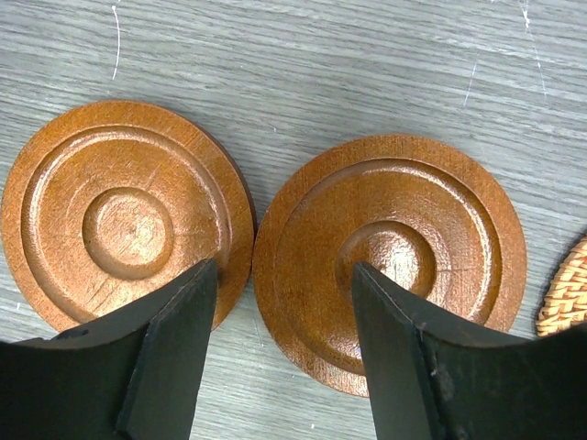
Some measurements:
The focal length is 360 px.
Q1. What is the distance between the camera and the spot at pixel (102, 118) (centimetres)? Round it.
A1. About 14 cm.

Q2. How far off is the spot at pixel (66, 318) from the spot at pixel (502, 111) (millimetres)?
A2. About 203 mm.

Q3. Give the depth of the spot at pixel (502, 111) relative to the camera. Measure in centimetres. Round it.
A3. About 14 cm.

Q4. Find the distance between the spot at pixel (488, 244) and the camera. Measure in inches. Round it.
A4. About 6 in.

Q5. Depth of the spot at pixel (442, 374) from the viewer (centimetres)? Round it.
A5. About 6 cm.

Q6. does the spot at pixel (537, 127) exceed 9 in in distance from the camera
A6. No.

